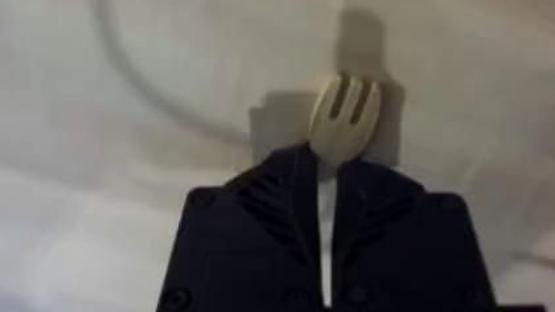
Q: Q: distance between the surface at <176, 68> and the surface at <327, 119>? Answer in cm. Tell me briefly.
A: They're about 6.4 centimeters apart.
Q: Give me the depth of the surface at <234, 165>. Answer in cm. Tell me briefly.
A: It's roughly 21.7 centimeters from the lens.
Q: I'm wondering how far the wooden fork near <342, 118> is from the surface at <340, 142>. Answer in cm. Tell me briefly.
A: Roughly 1.0 centimeters.
